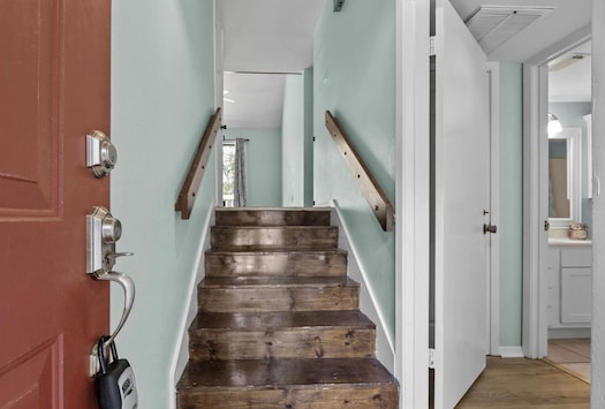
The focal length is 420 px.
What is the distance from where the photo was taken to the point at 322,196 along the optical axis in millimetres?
4172

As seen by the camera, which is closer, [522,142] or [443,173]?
[443,173]

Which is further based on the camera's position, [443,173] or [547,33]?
[547,33]

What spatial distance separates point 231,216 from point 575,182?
3363 millimetres

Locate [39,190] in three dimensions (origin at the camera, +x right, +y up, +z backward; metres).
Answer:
(-0.35, 0.02, -0.57)

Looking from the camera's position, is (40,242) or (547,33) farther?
(547,33)

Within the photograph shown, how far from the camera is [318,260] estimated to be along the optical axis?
9.07 ft

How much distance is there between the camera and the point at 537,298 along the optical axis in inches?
111

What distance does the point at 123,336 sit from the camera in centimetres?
119

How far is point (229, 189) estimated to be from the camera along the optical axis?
31.9 feet

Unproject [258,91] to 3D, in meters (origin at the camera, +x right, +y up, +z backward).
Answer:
(-0.80, 2.07, -7.70)

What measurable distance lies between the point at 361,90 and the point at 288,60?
2.94 meters

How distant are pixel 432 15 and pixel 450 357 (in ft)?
5.86

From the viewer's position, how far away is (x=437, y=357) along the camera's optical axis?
6.11 feet

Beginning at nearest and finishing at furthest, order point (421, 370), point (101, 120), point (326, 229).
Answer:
point (101, 120) → point (421, 370) → point (326, 229)

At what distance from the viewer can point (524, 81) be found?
2.87 m

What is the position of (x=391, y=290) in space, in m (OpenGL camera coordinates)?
(0.43, -0.41, -1.99)

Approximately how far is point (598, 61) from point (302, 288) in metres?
1.92

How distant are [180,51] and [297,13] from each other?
7.55ft

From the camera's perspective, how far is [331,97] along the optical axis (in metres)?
3.55

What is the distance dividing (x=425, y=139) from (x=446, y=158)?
0.13m

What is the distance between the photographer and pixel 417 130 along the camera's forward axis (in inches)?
71.9

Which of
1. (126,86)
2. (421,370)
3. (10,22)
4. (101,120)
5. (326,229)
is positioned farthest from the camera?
(326,229)
